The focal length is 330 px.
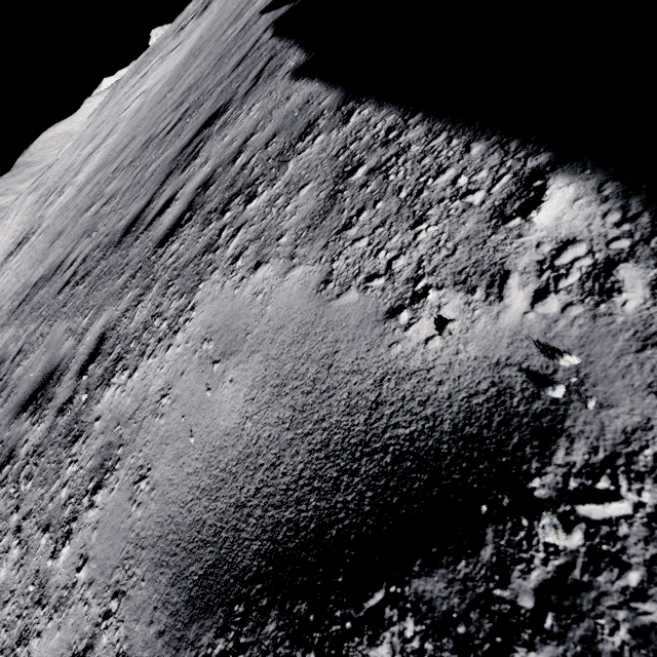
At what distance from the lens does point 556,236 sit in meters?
0.76

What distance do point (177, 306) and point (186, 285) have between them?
0.15 m

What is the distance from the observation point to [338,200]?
4.74ft

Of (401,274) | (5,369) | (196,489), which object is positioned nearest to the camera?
(401,274)

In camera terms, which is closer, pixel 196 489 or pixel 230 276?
pixel 196 489

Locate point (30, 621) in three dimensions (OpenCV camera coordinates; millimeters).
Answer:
(-1347, 1323, 1483)

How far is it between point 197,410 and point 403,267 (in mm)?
1016

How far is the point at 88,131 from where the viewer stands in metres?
22.2

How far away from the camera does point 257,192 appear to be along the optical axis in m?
2.15

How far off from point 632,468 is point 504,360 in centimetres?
26

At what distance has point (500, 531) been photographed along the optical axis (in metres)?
0.59

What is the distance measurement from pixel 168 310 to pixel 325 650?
1901 mm

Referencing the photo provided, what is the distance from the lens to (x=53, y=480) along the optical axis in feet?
6.73

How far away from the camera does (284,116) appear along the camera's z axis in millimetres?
2631

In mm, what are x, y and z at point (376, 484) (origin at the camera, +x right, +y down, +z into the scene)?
(112, 364, 769)

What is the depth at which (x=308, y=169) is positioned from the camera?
1813 millimetres

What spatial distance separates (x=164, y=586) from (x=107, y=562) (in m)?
0.45

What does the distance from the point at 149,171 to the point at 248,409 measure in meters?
6.75

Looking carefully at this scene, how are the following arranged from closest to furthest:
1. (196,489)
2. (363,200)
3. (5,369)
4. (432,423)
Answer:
(432,423) → (196,489) → (363,200) → (5,369)

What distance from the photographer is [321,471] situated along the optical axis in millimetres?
875

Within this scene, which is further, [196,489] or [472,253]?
[196,489]

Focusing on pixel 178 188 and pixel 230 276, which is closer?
pixel 230 276

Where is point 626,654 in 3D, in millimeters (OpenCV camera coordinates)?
(408, 446, 450)
